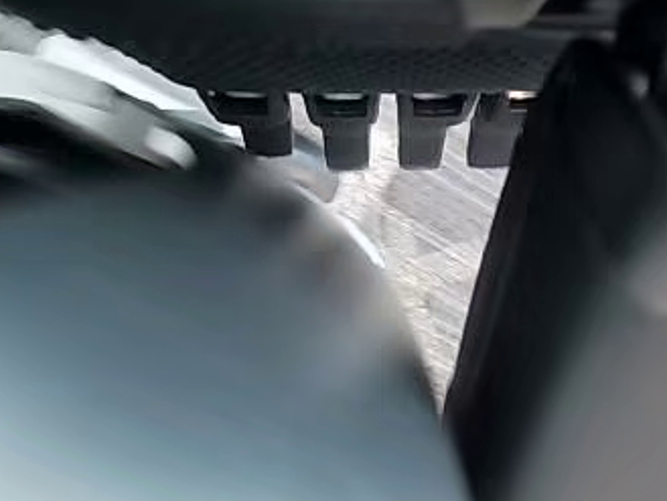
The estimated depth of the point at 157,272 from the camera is 92 millimetres.
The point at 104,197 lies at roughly 103 millimetres from the camera.
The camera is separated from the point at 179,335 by 83 millimetres.
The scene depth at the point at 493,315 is 60 millimetres.
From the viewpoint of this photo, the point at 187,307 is 88 millimetres away.
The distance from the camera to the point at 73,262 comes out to 84 millimetres.
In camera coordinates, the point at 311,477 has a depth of 66 millimetres.
